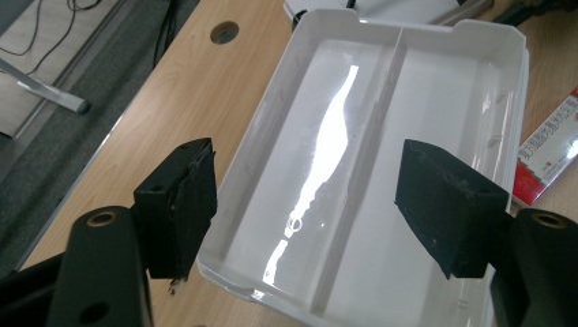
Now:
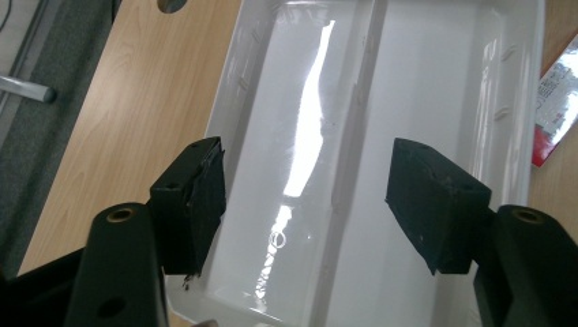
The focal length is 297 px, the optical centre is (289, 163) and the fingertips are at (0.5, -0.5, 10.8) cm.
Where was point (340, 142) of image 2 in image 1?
[358, 150]
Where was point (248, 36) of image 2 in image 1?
[293, 60]
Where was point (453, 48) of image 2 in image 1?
[457, 89]
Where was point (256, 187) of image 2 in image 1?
[282, 179]
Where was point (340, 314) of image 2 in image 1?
[343, 294]
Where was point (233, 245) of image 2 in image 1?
[254, 225]
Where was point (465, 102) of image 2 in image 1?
[464, 131]
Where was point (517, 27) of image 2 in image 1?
[507, 77]
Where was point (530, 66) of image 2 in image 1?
[517, 104]
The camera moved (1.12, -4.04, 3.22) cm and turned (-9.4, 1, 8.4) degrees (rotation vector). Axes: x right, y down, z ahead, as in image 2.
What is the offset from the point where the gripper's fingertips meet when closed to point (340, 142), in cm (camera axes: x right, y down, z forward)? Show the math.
Same point in image 1: (358, 150)
Lens distortion: small
With the camera's turn undone = (358, 150) rotated by (9.4, -1, -8.4) degrees = (348, 91)
Shift in y = 91 − 142 = -51 px
Pixels from centre = 91 − 163 = -72 px
Depth = (focal length × move down − pixels from centre × move ahead) / shift = (297 × (-4.04) − (-72) × 3.22) / (-51) = (-1199.88 − (-231.84)) / (-51) = -968.04 / (-51) = 19.0 cm
Right of the camera = (x − centre x) × depth / focal length = (340 − 289) × 19.0 / 297 = 3.3 cm
Down from the camera = (y − centre y) × depth / focal length = (142 − 163) × 19.0 / 297 = -1.3 cm
From the fingertips = (right, down, depth) − fingertips = (3.3, -1.3, 19.0) − (0.5, -0.5, 10.8) = (2.8, -0.8, 8.2) cm
If I closed now, would that point be between the fingertips? no
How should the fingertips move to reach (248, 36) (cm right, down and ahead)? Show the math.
Same point in image 1: (293, 60)
Lens distortion: small
With the camera's turn undone = (293, 60) rotated by (9.4, -1, -8.4) degrees = (268, 3)
Shift in y = 3 − 36 = -33 px
Pixels from centre = 3 − 163 = -160 px
Depth = (focal length × move down − pixels from centre × move ahead) / shift = (297 × (-4.04) − (-160) × 3.22) / (-33) = (-1199.88 − (-515.2)) / (-33) = -684.68 / (-33) = 20.7 cm
Right of the camera = (x − centre x) × depth / focal length = (248 − 289) × 20.7 / 297 = -2.9 cm
Down from the camera = (y − centre y) × depth / focal length = (36 − 163) × 20.7 / 297 = -8.9 cm
From the fingertips = (right, down, depth) − fingertips = (-2.9, -8.9, 20.7) − (0.5, -0.5, 10.8) = (-3.4, -8.4, 9.9) cm
If I closed now, would that point be between the fingertips? no
